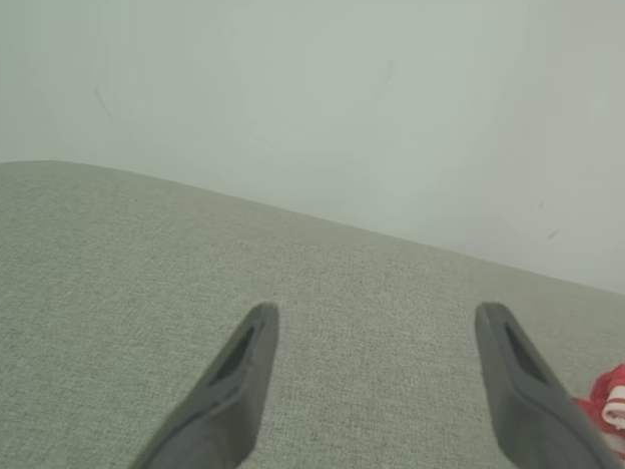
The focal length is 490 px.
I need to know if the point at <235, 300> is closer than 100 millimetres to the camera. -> no
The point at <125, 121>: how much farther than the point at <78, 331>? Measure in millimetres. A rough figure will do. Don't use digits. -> three hundred sixty-four millimetres
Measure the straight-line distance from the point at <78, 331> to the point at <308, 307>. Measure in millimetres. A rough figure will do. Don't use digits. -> one hundred thirty-one millimetres
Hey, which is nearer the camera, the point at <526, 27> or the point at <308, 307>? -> the point at <308, 307>
